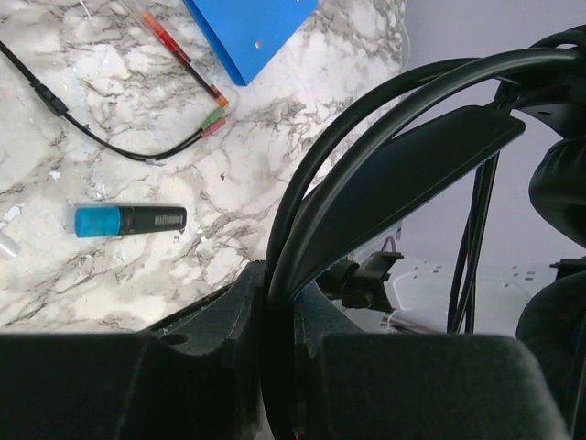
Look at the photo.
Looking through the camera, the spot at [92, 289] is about 13.1 inches away.
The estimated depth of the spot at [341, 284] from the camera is 21.8 inches.
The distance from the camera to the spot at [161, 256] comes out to 15.0 inches.
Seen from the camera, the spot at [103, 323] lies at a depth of 13.7 inches.
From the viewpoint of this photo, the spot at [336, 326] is 3.1 inches away.
